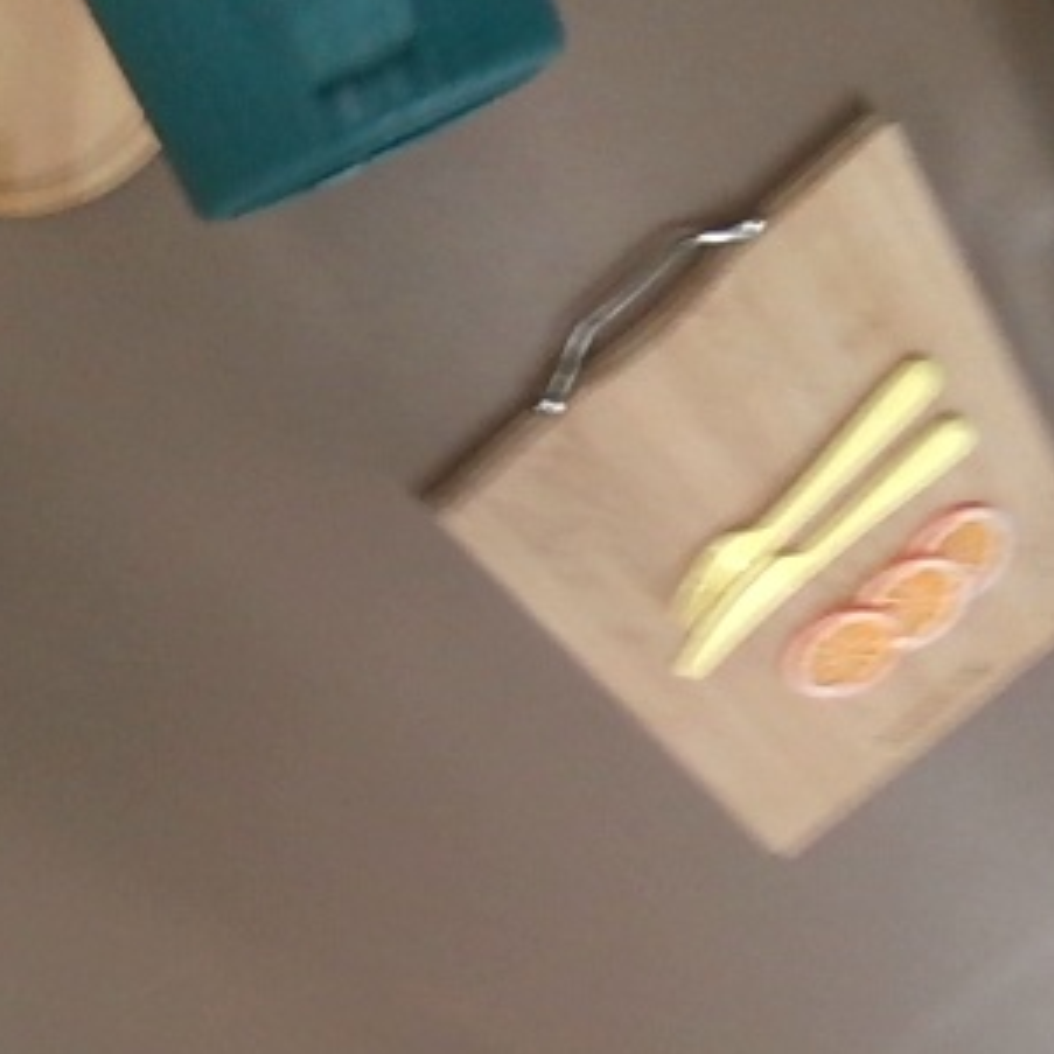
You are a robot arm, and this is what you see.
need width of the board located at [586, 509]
Maybe 23.9 cm.
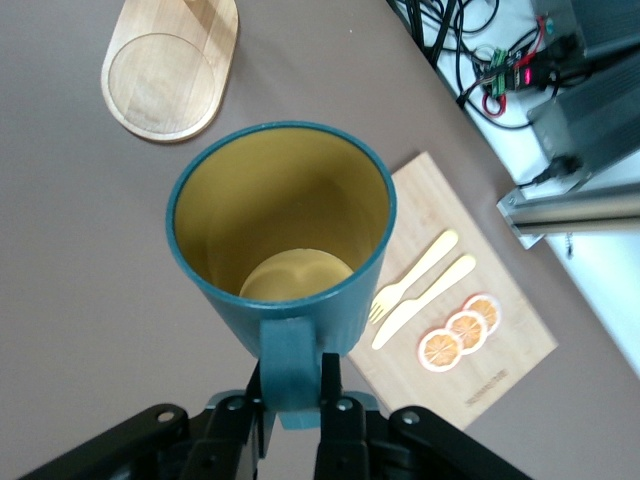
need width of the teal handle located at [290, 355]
Maybe 1.9 cm.
